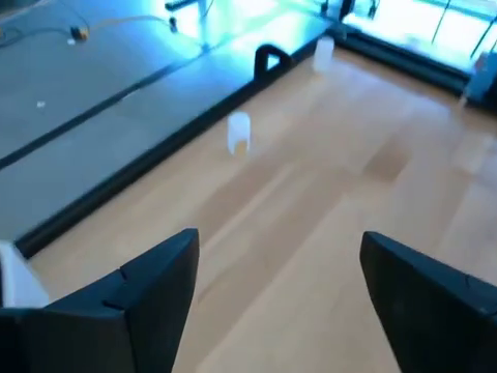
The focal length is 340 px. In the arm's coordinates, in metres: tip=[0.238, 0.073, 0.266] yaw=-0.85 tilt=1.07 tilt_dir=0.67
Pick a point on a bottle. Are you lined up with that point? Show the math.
Bottle: at (239, 132)
Spot straight below the gripper: below the image
Offset right in the image ≈ -0.009 m
Offset up in the image ≈ 0.326 m
Image right, in the arm's axes = (cos(yaw), sin(yaw)) = (cos(-0.85), sin(-0.85)) = (0.660, -0.751)
Image up, in the arm's axes = (-sin(yaw), cos(yaw)) = (0.751, 0.660)
Move = offset right × image right + offset up × image up = -0.009 × (0.660, -0.751) + 0.326 × (0.751, 0.660) = (0.239, 0.222) m
Goal = tip + move = (0.238, 0.073) + (0.239, 0.222) = (0.477, 0.295) m
Distance to move = √(0.239² + 0.222²) = 0.326 m
Lined up (within 0.02 m)? 0.326 ≥ 0.02, so no
